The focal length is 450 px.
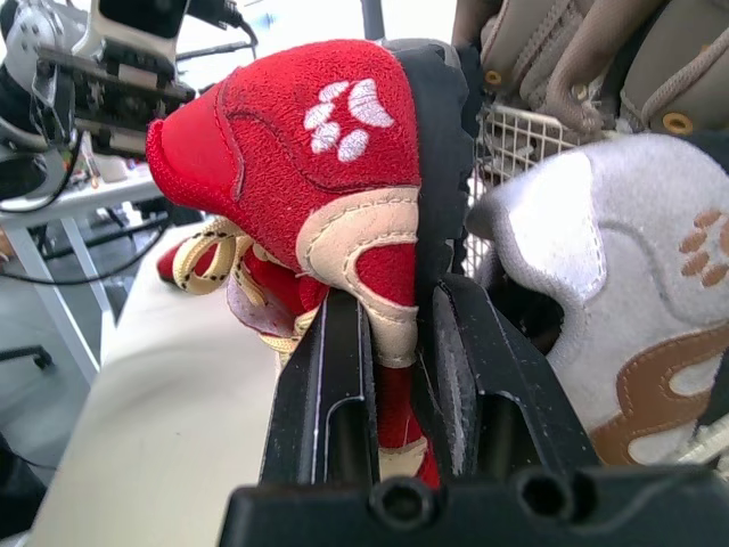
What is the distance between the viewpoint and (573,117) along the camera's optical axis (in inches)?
6.27

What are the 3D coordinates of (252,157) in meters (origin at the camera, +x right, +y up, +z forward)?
(-0.020, 0.020, 0.079)

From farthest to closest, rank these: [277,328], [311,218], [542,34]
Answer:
[542,34], [277,328], [311,218]

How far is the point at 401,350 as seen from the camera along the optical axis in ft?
0.278

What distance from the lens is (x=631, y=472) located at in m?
0.046

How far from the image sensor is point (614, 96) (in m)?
0.148

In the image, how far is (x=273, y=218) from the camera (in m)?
0.079

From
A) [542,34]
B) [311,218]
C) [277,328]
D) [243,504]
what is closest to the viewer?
[243,504]

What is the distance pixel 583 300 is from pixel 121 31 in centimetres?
24.5

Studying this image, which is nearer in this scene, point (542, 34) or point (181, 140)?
point (181, 140)

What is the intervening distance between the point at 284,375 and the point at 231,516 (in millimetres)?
25

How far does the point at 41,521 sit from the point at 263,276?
0.242 meters

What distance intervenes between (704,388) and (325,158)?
4.38 inches

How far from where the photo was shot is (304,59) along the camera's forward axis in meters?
0.076

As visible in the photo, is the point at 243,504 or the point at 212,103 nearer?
the point at 243,504

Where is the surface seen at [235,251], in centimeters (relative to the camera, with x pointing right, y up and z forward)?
(-3.7, 0.6, 12.9)

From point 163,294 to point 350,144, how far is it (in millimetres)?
455

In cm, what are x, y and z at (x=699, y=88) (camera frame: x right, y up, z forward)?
(8.8, 4.8, 11.6)

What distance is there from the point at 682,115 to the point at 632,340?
6.8 centimetres

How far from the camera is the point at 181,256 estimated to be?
0.127 m

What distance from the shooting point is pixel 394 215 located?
0.254ft

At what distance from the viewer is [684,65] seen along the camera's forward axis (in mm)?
131

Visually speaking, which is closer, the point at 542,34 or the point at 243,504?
the point at 243,504
